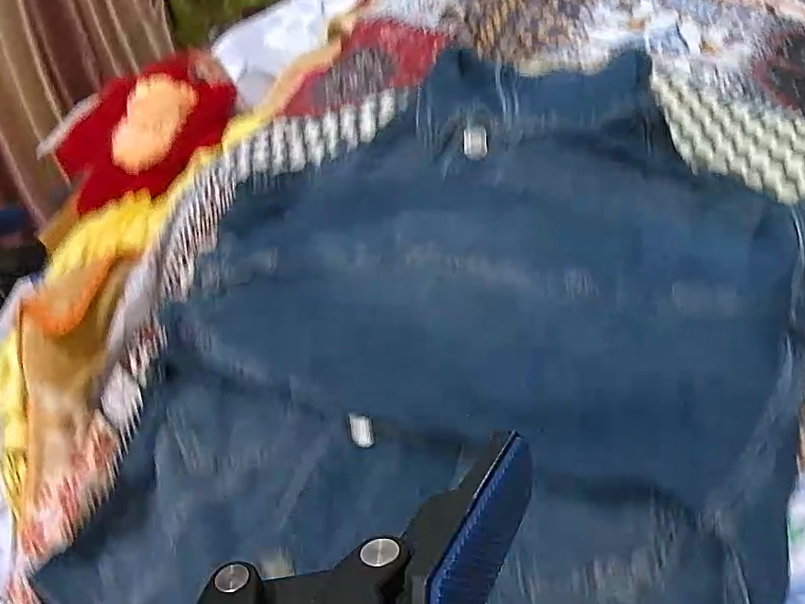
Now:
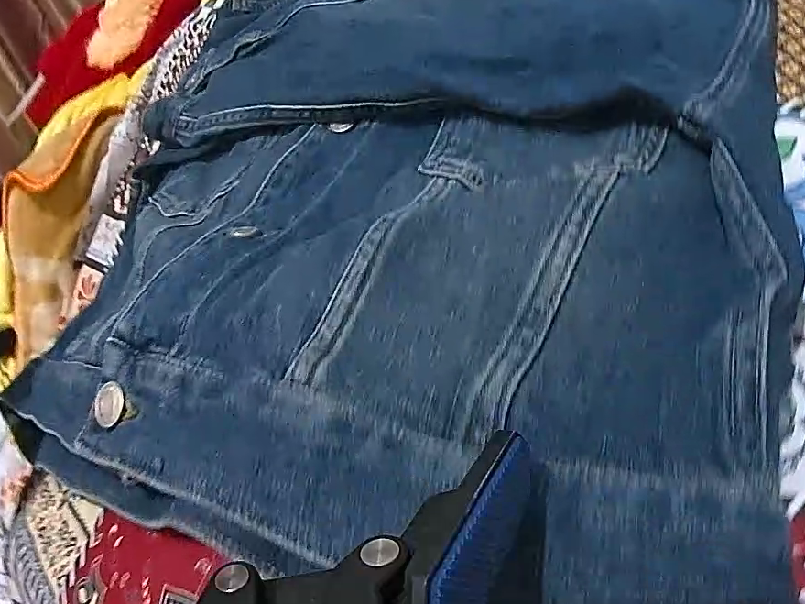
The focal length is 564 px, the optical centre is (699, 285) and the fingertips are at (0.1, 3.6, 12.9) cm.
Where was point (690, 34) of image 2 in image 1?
[720, 398]
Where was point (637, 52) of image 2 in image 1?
[664, 431]
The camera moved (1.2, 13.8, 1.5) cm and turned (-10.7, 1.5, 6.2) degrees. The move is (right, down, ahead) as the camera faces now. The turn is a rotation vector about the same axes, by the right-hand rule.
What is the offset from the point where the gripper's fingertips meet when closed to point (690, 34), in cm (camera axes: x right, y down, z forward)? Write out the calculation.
In image 1: (720, 398)
Lens distortion: too large to triangulate
Depth by eye ~ 26.9 cm
Right of the camera ~ -0.5 cm
Down from the camera ~ -12.9 cm
Offset = (right, down, depth) - fingertips = (-0.5, -12.9, 26.9) - (0.1, 3.6, 12.9) = (-0.6, -16.5, 14.0) cm
Would the fingertips close on that exact spot? no
